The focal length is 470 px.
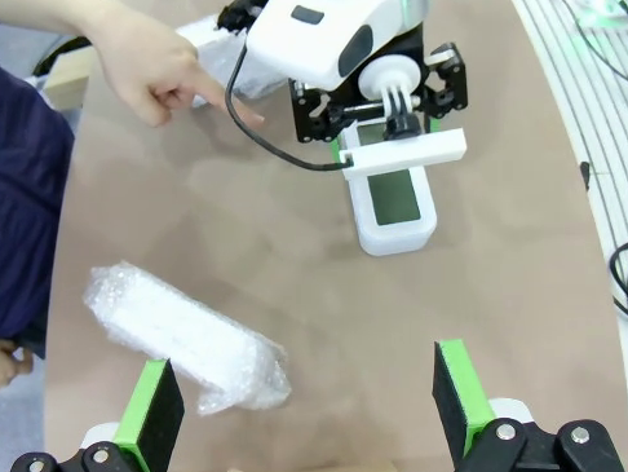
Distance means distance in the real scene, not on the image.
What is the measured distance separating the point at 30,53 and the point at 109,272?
83.96 inches

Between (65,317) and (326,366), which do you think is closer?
(326,366)

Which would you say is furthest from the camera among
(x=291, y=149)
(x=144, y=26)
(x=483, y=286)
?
(x=291, y=149)

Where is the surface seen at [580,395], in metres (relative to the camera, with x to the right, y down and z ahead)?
(0.256, 0.152, 0.382)

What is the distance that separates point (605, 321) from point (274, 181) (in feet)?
1.226

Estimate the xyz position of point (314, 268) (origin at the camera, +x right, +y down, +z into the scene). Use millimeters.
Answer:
(1, 31, 451)

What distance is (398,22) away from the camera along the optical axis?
0.847 feet

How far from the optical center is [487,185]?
467 millimetres

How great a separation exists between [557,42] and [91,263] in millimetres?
797

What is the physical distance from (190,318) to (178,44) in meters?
0.237

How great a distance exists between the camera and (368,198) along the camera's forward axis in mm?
423

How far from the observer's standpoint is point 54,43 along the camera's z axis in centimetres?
187.7

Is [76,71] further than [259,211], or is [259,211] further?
[76,71]

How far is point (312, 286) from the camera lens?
44.5cm

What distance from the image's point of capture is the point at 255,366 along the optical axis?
35.0cm

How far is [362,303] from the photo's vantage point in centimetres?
43.5

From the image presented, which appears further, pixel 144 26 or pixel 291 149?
pixel 291 149

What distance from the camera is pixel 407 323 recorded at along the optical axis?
425 millimetres

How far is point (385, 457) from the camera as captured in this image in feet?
1.258

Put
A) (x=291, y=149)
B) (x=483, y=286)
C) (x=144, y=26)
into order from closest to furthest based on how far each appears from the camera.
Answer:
(x=144, y=26), (x=483, y=286), (x=291, y=149)

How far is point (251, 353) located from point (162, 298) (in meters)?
0.089

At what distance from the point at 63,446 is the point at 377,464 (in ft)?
1.034

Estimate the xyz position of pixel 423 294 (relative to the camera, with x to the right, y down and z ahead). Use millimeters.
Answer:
(103, 55, 433)
